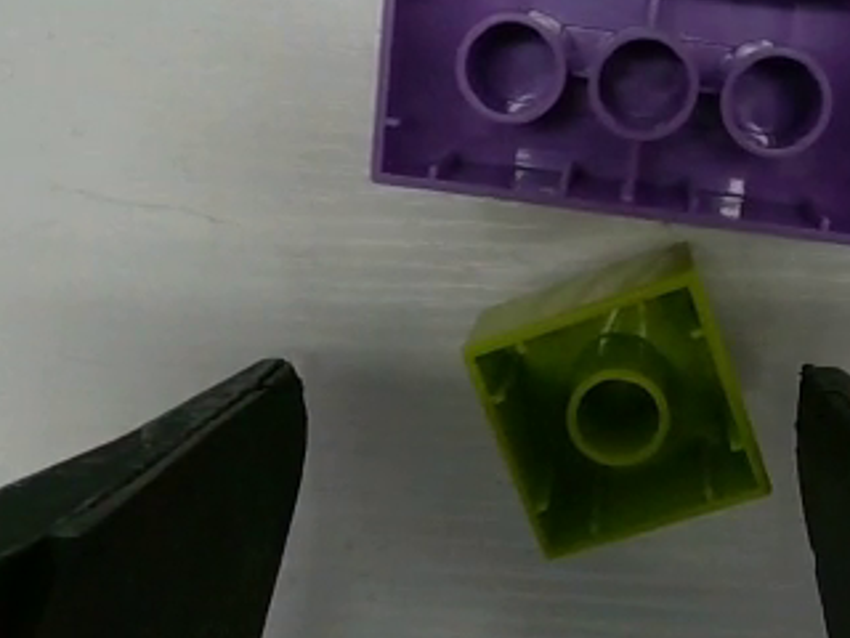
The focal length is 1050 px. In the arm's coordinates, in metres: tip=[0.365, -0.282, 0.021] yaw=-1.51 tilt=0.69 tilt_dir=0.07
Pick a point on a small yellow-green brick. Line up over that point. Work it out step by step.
Small yellow-green brick: pixel (617, 437)
Spot straight below the gripper: (545, 387)
Error right in the picture ≈ 0.010 m
Error up in the picture ≈ -0.004 m
Picture right, in the arm's axes = (cos(yaw), sin(yaw)) = (cos(-1.51), sin(-1.51)) = (0.061, -0.998)
Picture up, in the arm's axes = (-sin(yaw), cos(yaw)) = (0.998, 0.061)
Move = error right × picture right + error up × picture up = 0.010 × (0.061, -0.998) + (-0.004) × (0.998, 0.061) = (-0.003, -0.010) m
Goal = tip + move = (0.365, -0.282) + (-0.003, -0.010) = (0.362, -0.292) m
Distance to move = √((-0.003)² + (-0.010)²) = 0.010 m
Lined up to begin with (within 0.02 m)? 0.010 < 0.02, so yes
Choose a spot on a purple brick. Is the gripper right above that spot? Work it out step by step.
Purple brick: pixel (649, 120)
Spot straight below the gripper: (545, 387)
Error right in the picture ≈ 0.013 m
Error up in the picture ≈ 0.038 m
Picture right, in the arm's axes = (cos(yaw), sin(yaw)) = (cos(-1.51), sin(-1.51)) = (0.061, -0.998)
Picture up, in the arm's axes = (-sin(yaw), cos(yaw)) = (0.998, 0.061)
Move = error right × picture right + error up × picture up = 0.013 × (0.061, -0.998) + 0.038 × (0.998, 0.061) = (0.039, -0.011) m
Goal = tip + move = (0.365, -0.282) + (0.039, -0.011) = (0.404, -0.293) m
Distance to move = √(0.039² + (-0.011)²) = 0.041 m
Lined up (within 0.02 m)? 0.041 ≥ 0.02, so no
